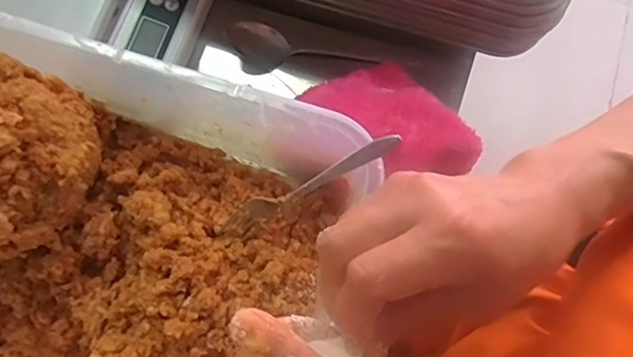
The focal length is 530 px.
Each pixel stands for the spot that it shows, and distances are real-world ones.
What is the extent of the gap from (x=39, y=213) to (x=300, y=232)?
19.6cm

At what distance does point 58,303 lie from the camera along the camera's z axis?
1.342 feet

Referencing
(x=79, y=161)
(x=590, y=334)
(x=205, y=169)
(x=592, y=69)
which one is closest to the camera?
(x=590, y=334)

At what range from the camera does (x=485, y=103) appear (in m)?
1.606

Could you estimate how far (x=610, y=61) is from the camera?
145.7 cm

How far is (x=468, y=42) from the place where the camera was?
46.7 cm

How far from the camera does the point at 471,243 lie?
206 millimetres

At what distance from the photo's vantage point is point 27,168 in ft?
1.201

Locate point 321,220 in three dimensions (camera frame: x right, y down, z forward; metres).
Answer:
(0.004, 0.034, 0.431)

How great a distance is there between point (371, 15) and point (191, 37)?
0.539ft

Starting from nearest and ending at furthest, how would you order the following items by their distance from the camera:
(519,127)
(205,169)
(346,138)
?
(346,138)
(205,169)
(519,127)

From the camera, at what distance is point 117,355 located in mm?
372

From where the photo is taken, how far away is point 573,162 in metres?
0.259

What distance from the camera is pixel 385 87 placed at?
1.457 feet

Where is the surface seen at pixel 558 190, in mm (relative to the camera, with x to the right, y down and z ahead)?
(111, 6, 242)

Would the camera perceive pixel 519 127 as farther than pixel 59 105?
Yes

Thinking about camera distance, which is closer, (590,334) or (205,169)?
(590,334)

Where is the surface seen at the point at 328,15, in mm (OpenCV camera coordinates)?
(11, -153, 494)

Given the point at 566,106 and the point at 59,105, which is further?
the point at 566,106

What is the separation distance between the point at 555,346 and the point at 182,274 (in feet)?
0.800

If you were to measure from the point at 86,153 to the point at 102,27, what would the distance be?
142 mm

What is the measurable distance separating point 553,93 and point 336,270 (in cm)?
151.5

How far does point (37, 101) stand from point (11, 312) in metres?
0.164
